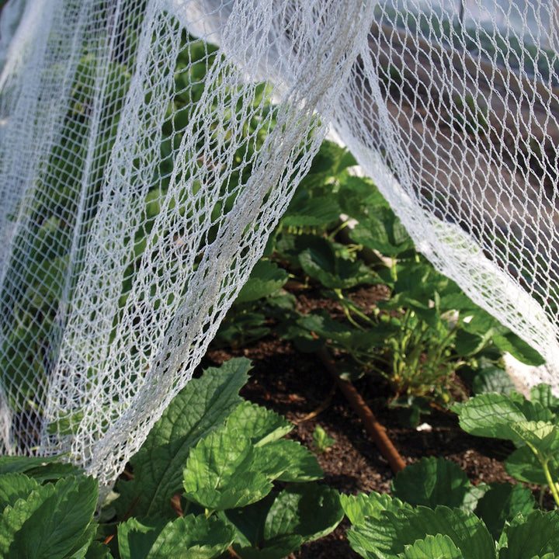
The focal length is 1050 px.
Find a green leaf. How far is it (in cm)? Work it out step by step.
Location: (180, 439)
Edge pixels: (121, 517), (237, 359)
Size in the image = sqrt((237 - 121)**2 + (517 - 359)**2) = 196 px
Actual size ~ 14.0 cm
Distance = focal length * actual size / size in the image = 1050 * 14.0 / 196 = 75.0 cm
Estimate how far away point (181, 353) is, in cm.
66.4
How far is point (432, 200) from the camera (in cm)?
80.2
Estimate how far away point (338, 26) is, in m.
0.61
